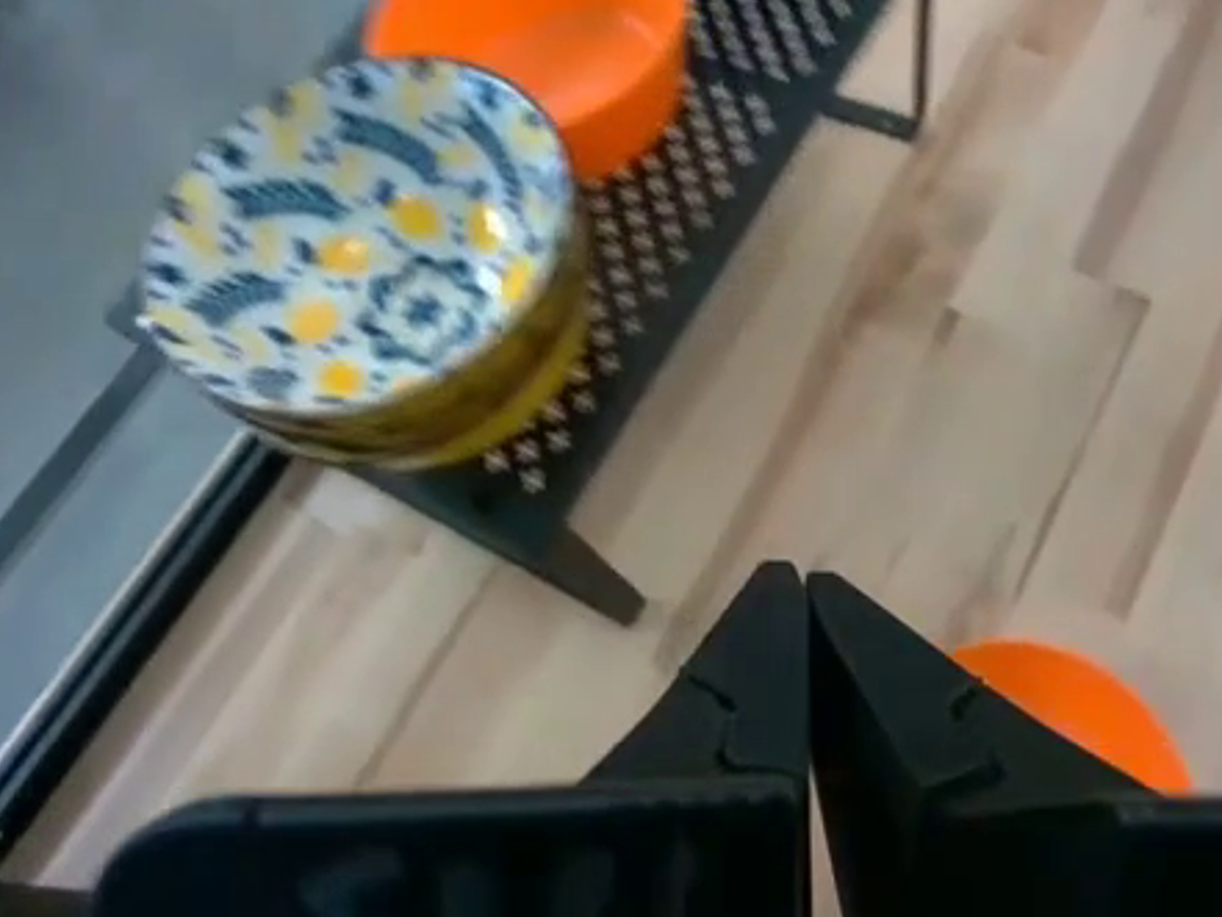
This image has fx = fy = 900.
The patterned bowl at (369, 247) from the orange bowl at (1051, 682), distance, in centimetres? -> ~28.6 cm
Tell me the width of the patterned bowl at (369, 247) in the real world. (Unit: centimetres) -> ~12.1 cm
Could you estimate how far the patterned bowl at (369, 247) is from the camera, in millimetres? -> ~289 mm
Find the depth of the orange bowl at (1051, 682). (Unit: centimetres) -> ~33.5 cm
